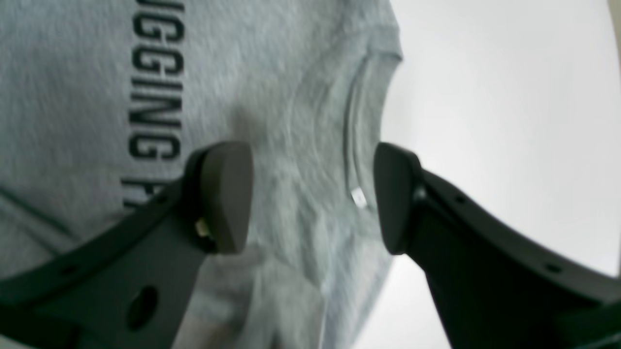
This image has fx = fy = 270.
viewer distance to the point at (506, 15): 10.7 inches
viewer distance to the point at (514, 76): 10.7 inches
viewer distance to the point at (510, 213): 10.3 inches
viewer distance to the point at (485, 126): 10.3 inches
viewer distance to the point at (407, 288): 9.2 inches
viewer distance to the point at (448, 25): 10.1 inches
